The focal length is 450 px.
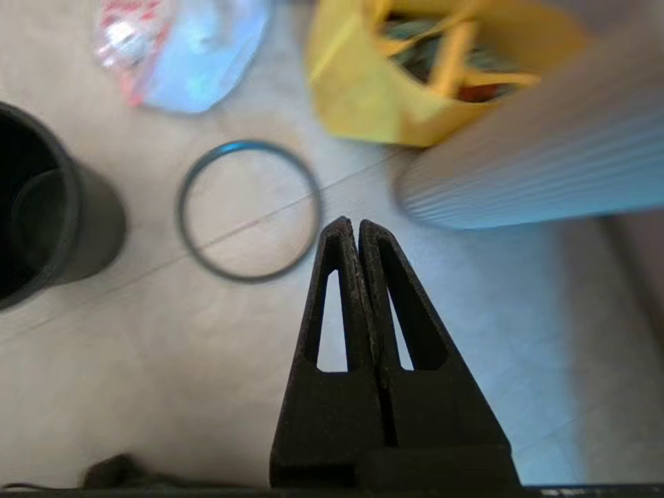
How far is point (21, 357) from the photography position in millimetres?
740

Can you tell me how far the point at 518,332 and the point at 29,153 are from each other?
89.1cm

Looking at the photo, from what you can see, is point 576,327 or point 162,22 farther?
point 576,327

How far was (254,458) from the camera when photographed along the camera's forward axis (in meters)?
0.783

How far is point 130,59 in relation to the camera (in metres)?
0.753

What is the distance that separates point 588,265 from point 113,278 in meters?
0.893

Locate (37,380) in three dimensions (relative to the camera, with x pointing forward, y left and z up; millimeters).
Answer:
(741, 509, -227)

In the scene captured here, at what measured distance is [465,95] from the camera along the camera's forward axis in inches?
22.24

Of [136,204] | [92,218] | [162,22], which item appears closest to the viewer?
[92,218]

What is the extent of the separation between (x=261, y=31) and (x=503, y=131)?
0.509m

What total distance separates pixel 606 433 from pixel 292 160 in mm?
796

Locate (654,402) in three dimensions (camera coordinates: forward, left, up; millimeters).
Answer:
(872, -634, -301)

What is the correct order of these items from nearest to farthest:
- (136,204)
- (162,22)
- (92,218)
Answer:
(92,218) < (162,22) < (136,204)

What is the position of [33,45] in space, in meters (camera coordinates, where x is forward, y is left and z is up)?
(0.745, 0.517, 0.352)

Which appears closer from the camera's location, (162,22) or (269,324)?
(162,22)

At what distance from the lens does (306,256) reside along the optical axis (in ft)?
2.615

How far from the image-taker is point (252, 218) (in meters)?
0.795

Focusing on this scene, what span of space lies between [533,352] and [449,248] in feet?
0.844

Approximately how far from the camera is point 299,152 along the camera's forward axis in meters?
0.803

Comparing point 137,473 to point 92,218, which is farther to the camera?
point 137,473

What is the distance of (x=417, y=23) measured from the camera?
0.588 m

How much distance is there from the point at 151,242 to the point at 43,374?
0.956ft

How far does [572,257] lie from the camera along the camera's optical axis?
2.872ft
